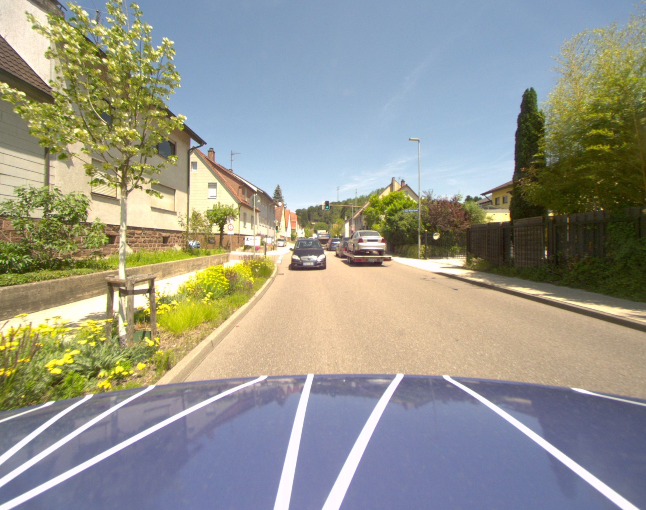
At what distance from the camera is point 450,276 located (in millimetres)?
10670

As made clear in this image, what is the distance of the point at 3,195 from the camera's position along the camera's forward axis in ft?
20.9

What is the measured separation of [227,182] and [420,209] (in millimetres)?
19332

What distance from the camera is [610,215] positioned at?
664cm

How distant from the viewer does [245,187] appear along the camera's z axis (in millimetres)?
28007

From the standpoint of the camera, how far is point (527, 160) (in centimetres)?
994

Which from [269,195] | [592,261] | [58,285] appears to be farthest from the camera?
[269,195]

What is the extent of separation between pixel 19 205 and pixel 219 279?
209 inches

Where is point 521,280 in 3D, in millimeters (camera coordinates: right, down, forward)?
(6469, 808, 9073)

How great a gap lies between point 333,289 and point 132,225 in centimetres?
927

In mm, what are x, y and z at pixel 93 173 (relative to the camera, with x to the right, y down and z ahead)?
(-2684, -949, 2909)

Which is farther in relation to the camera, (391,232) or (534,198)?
(391,232)

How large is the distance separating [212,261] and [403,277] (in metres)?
9.28

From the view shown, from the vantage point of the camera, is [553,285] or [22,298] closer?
[22,298]

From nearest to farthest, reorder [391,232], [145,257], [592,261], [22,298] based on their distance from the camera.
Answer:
[22,298]
[592,261]
[145,257]
[391,232]

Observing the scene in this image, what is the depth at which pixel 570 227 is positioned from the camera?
301 inches

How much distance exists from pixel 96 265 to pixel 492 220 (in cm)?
2088

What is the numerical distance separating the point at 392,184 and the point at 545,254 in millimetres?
44864

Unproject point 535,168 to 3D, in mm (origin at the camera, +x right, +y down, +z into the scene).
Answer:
(7719, -3180, 9886)

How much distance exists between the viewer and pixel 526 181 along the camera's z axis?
993 centimetres

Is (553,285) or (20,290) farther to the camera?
(553,285)

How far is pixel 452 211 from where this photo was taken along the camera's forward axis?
17.2 m

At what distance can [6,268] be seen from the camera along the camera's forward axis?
210 inches
